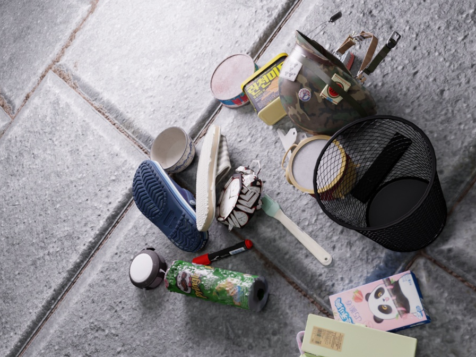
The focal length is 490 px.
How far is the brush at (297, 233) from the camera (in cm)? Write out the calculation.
Edge pixels: (261, 197), (329, 264)
Physical size across the line of sight ≈ 19.4 cm
Size in pixels = √((329 - 261)² + (264 - 197)²) = 95 px
Depth = focal length · physical size / size in pixels = 490 · 19.4 / 95 = 100.1 cm
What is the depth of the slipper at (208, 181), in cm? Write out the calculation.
Edge pixels: (218, 125), (204, 231)
Physical size across the line of sight ≈ 24.0 cm
Size in pixels = √((218 - 204)² + (231 - 125)²) = 107 px
Depth = focal length · physical size / size in pixels = 490 · 24.0 / 107 = 109.9 cm
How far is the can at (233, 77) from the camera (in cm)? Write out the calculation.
Edge pixels: (233, 54), (233, 108)
Physical size across the line of sight ≈ 13.2 cm
Size in pixels = 108 - 54 = 54 px
Depth = focal length · physical size / size in pixels = 490 · 13.2 / 54 = 119.8 cm
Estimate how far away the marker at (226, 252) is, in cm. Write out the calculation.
Edge pixels: (194, 263), (252, 243)
Physical size across the line of sight ≈ 13.3 cm
Size in pixels = √((252 - 194)² + (263 - 243)²) = 61 px
Depth = focal length · physical size / size in pixels = 490 · 13.3 / 61 = 106.8 cm
